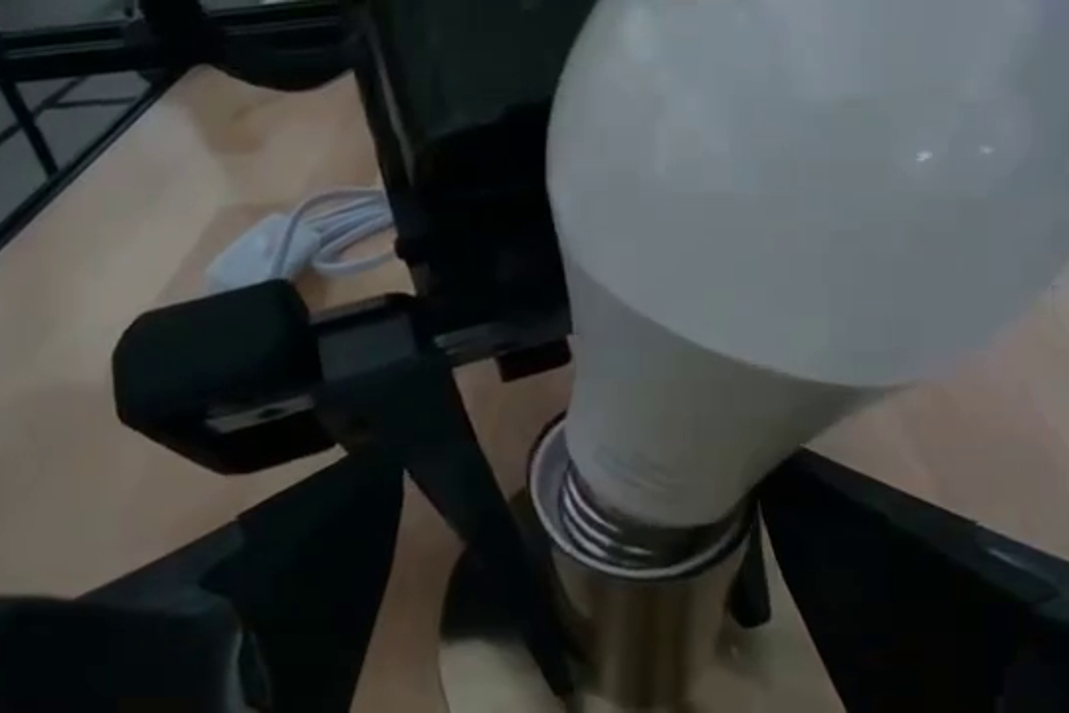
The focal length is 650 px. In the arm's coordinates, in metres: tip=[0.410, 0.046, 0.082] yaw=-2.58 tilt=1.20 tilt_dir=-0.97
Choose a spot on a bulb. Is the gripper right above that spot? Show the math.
Bulb: pixel (832, 159)
Spot straight below the gripper: (590, 678)
Gap right in the picture ≈ 0.020 m
Gap up in the picture ≈ -0.022 m, ignoring height (the point only appears above the landing spot because of the viewpoint)
Picture right, in the arm's axes = (cos(yaw), sin(yaw)) = (cos(-2.58), sin(-2.58)) = (-0.846, -0.533)
Picture up, in the arm's axes = (-sin(yaw), cos(yaw)) = (0.533, -0.846)
Move = gap right · picture right + gap up · picture up = 0.020 · (-0.846, -0.533) + (-0.022) · (0.533, -0.846) = (-0.029, 0.008) m
New position = tip + move = (0.410, 0.046) + (-0.029, 0.008) = (0.381, 0.054) m
Length of the move = √((-0.029)² + 0.008²) = 0.030 m
Lined up (within 0.02 m)? 0.030 ≥ 0.02, so no
